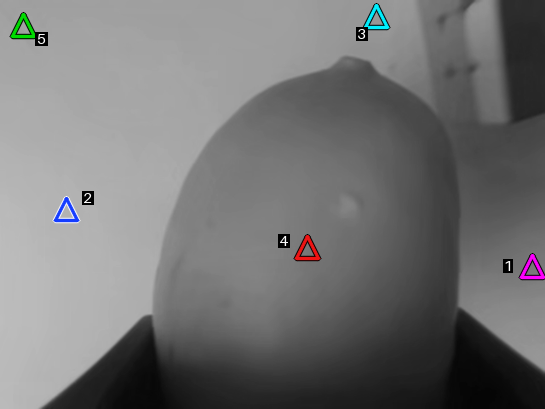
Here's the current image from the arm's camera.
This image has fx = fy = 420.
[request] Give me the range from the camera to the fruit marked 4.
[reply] 0.068 m.
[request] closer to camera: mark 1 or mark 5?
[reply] Mark 5.
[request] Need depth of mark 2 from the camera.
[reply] 0.216 m.
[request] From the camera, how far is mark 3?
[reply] 0.209 m.
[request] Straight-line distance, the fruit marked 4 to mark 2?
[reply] 0.184 m.
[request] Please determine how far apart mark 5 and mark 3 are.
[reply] 0.168 m.
